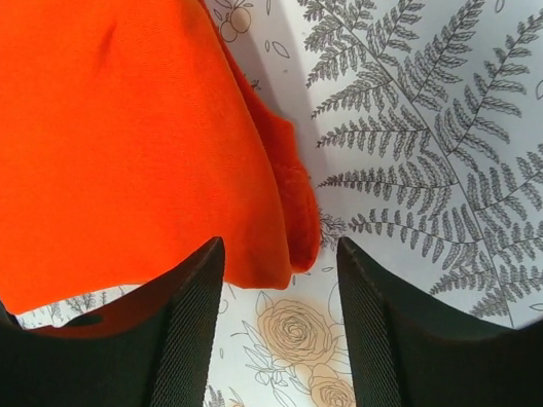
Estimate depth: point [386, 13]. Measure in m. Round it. 0.14 m
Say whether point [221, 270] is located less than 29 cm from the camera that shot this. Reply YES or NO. YES
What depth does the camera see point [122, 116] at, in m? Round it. 0.18 m
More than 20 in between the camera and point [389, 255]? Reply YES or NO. NO
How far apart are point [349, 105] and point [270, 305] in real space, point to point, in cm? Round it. 11 cm
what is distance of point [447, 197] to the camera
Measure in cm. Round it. 16 cm
